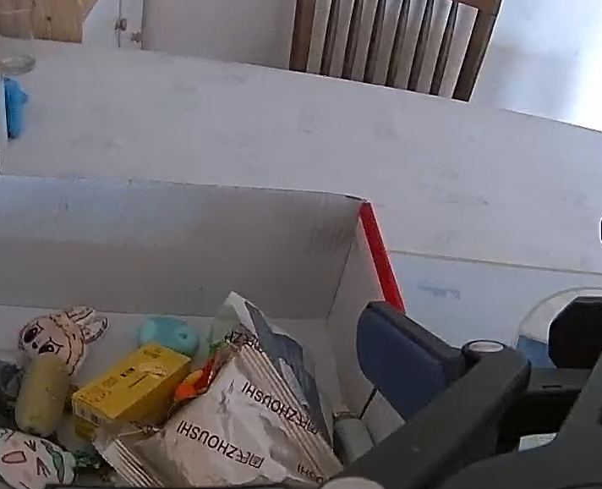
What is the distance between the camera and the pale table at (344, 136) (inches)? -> 25.8
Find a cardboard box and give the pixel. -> (141, 246)
